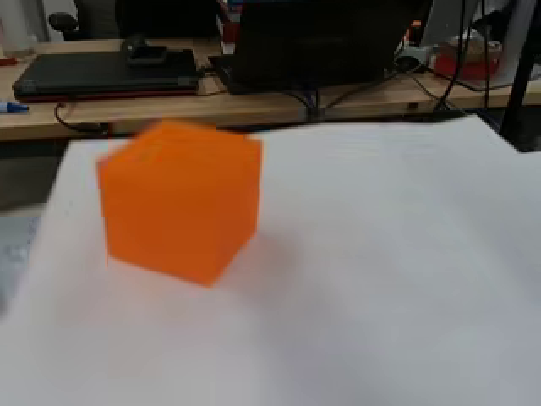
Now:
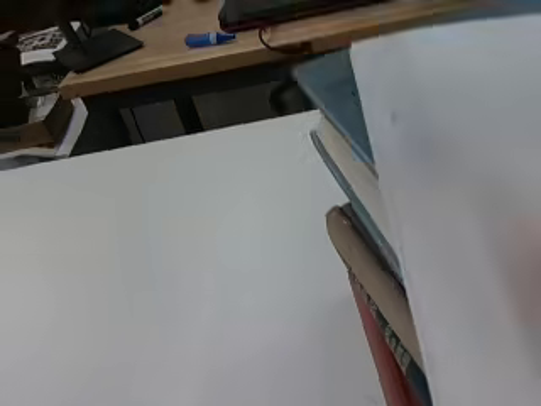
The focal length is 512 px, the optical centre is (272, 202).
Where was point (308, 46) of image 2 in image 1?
[108, 127]
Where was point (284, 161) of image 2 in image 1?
[44, 266]
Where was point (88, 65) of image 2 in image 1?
out of view
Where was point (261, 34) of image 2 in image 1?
[57, 110]
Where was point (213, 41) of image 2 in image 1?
[3, 109]
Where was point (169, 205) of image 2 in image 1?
out of view
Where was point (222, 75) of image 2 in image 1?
[11, 146]
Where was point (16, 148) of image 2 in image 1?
out of view
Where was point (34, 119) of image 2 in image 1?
out of view
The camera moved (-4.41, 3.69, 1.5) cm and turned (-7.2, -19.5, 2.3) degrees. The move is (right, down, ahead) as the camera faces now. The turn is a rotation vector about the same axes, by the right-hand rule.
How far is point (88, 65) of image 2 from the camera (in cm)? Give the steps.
Match in image 1: out of view, so can't triangulate
Depth ~ 110.1 cm
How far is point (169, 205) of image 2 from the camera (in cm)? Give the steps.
Match in image 1: out of view, so can't triangulate
Depth ~ 44.8 cm
